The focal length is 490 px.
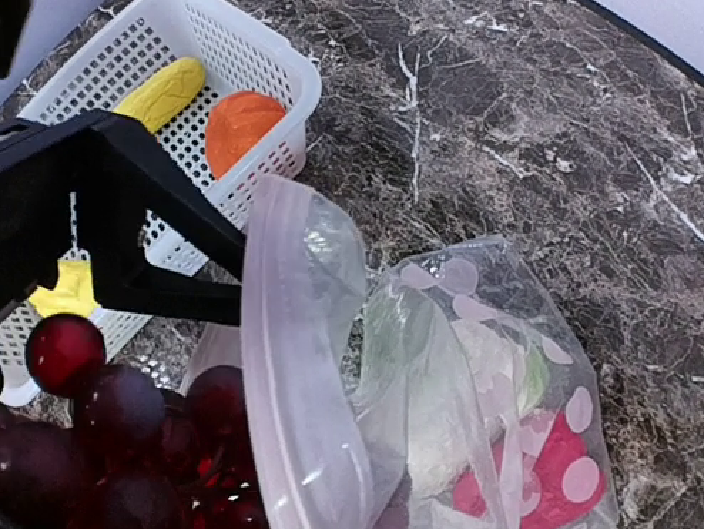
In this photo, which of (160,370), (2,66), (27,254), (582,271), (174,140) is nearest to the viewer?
(2,66)

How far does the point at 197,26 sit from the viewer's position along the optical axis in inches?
16.15

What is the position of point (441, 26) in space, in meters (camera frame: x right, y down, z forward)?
(0.089, -0.230, 0.432)

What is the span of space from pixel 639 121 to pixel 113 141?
0.402 metres

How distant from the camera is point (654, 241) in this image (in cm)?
32.8

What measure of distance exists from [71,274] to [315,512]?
38.1 cm

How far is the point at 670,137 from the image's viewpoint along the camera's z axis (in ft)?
1.143

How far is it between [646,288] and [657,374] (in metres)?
0.063

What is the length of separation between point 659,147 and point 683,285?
0.118 metres

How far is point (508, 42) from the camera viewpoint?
41.0 cm

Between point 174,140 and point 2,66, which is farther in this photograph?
point 174,140

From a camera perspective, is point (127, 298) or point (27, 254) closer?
point (27, 254)

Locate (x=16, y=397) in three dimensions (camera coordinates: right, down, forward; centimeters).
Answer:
(-24.4, 9.8, 28.9)

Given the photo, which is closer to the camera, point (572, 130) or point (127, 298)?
point (127, 298)

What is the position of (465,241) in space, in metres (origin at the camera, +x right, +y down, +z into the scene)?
(0.086, -0.017, 0.363)

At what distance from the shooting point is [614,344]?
0.315 m

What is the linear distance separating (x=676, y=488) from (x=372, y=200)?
324 mm

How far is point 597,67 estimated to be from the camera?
1.255 feet

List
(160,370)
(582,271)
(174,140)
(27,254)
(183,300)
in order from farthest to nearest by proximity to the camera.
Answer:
(174,140), (160,370), (582,271), (183,300), (27,254)

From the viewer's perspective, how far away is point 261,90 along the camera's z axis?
400 millimetres

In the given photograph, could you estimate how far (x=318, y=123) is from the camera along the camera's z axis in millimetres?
426

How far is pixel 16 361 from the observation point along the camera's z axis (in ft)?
1.073

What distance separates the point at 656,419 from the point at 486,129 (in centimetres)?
26.3
